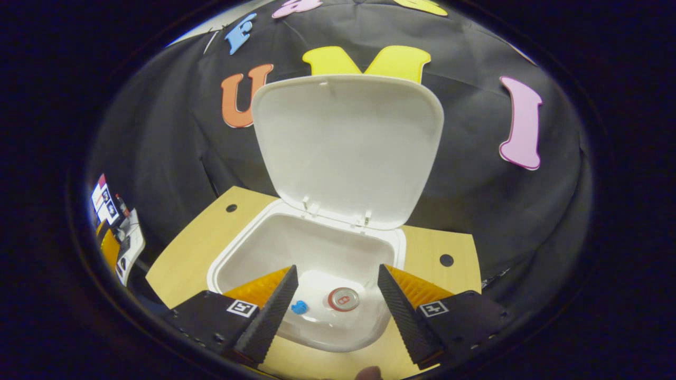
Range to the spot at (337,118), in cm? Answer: 13 cm
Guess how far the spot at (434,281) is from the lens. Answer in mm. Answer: 368 mm
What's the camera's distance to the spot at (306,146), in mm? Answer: 163 mm
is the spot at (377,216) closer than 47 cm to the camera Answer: Yes
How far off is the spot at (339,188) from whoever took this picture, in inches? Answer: 7 in
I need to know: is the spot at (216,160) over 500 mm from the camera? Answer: Yes
